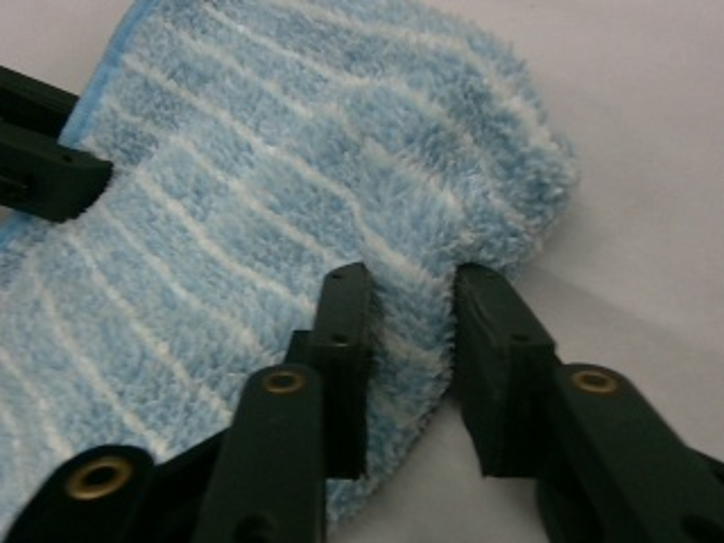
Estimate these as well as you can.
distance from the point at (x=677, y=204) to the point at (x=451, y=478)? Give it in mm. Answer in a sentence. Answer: The straight-line distance between the point at (x=677, y=204) and the point at (x=451, y=478) is 79 millimetres.
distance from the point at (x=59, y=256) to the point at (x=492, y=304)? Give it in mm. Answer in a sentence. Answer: The straight-line distance between the point at (x=59, y=256) and the point at (x=492, y=304) is 146 millimetres.
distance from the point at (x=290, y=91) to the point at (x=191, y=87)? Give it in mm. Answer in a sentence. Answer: The straight-line distance between the point at (x=290, y=91) and the point at (x=191, y=87) is 39 millimetres.
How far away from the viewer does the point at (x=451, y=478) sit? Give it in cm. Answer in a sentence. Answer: Along the camera's viewing axis, the point at (x=451, y=478) is 10.0 centimetres out.
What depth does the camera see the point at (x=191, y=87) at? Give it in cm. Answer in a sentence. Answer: Looking through the camera, the point at (x=191, y=87) is about 15.9 centimetres away.
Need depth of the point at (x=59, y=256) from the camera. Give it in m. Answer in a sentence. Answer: The point at (x=59, y=256) is at a depth of 0.162 metres.
